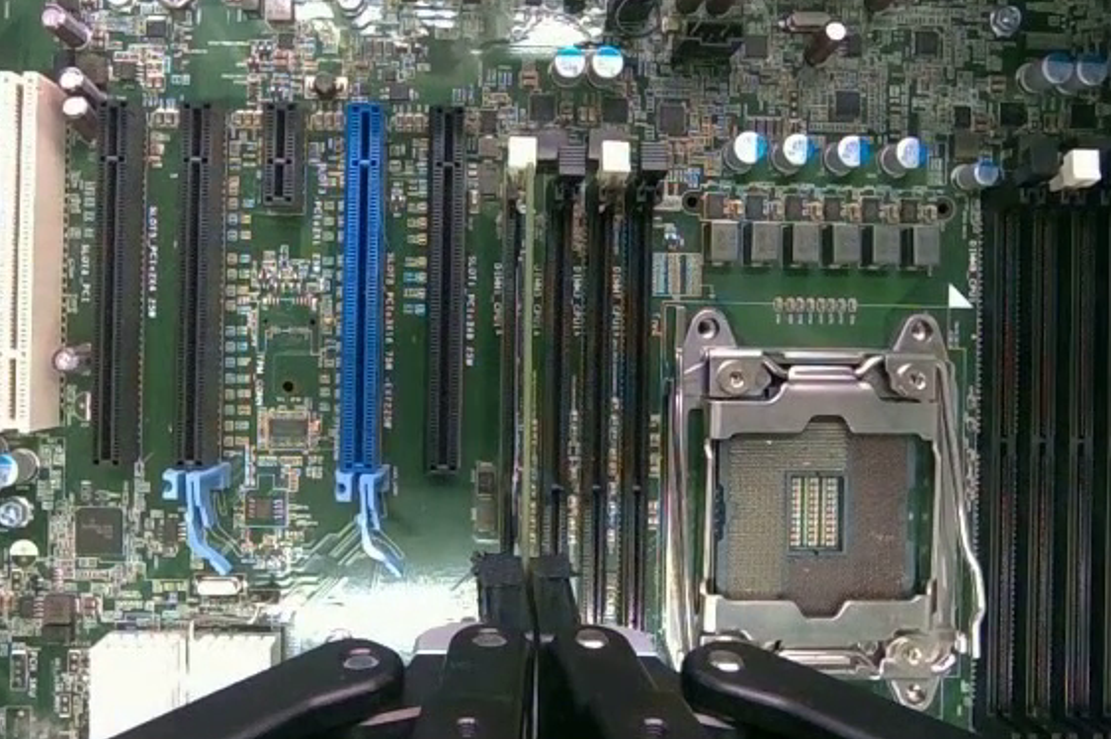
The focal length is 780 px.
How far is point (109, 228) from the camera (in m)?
0.192
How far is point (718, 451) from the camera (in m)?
0.197
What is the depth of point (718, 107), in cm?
20.0
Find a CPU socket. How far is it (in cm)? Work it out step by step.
Position in the image: (817, 502)
Opposite edges: (665, 503), (967, 512)
Apparent size = √((967 - 665)² + (512 - 503)²) = 302 px
Physical size ≈ 7.7 cm
Depth = focal length · physical size / apparent size = 780 · 7.7 / 302 = 19.9 cm
